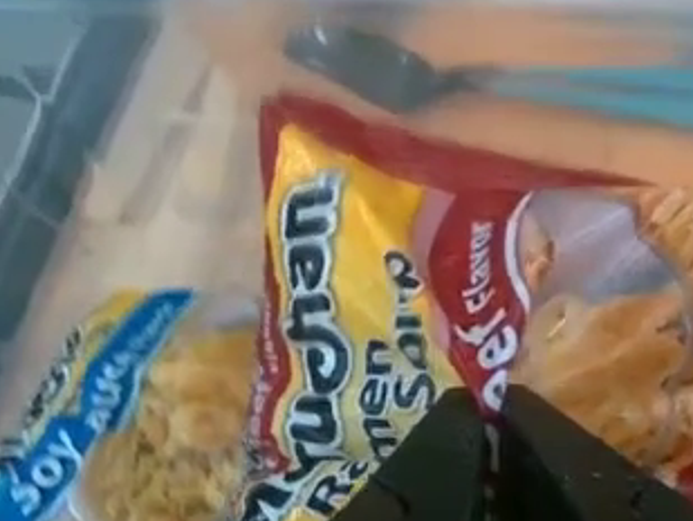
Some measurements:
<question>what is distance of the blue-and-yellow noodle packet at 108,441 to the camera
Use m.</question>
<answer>0.180</answer>
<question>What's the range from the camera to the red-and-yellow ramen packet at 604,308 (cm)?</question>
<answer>11.0</answer>
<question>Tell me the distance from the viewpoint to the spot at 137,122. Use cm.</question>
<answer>37.4</answer>
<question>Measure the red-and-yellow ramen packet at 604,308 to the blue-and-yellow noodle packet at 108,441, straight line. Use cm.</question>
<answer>12.5</answer>
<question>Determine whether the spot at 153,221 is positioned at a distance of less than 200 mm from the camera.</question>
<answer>No</answer>
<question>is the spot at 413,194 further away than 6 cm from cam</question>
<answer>Yes</answer>
